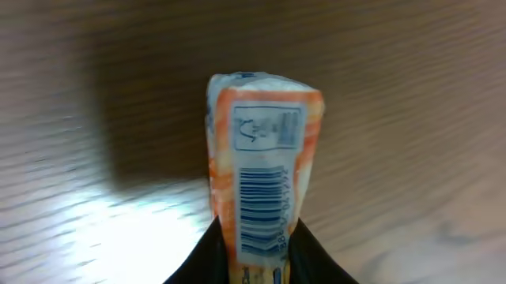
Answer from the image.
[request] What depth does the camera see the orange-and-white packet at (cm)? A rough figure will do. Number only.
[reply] 7
